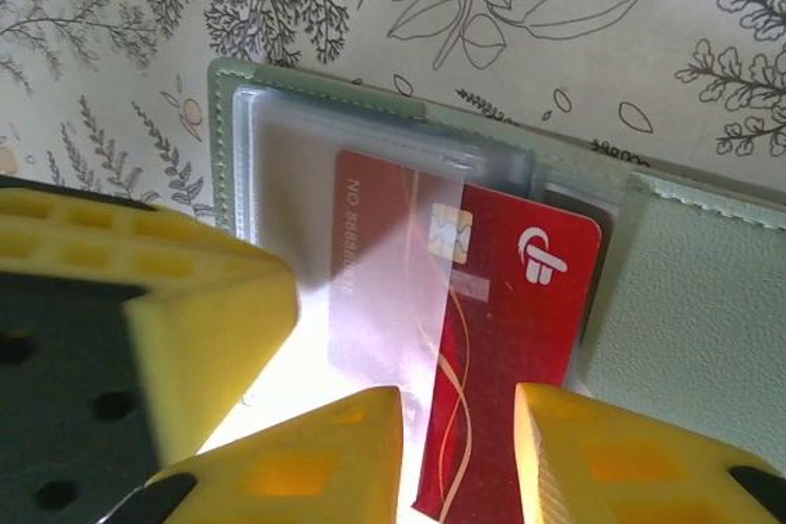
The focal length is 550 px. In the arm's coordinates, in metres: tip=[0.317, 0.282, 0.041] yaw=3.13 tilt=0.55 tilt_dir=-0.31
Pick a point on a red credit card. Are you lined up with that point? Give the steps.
Red credit card: pixel (519, 331)
Where the gripper would land: (507, 357)
Error right in the picture ~ 0.003 m
Error up in the picture ~ 0.006 m
Picture right, in the arm's axes = (cos(yaw), sin(yaw)) = (cos(3.13), sin(3.13)) = (-1.000, 0.012)
Picture up, in the arm's axes = (-sin(yaw), cos(yaw)) = (-0.012, -1.000)
Move = error right * picture right + error up * picture up = 0.003 * (-1.000, 0.012) + 0.006 * (-0.012, -1.000) = (-0.003, -0.006) m
Target = tip + move = (0.317, 0.282) + (-0.003, -0.006) = (0.314, 0.276) m
Length of the move = sqrt((-0.003)**2 + (-0.006)**2) = 0.007 m
Lined up (within 0.02 m)? 0.007 < 0.02, so yes
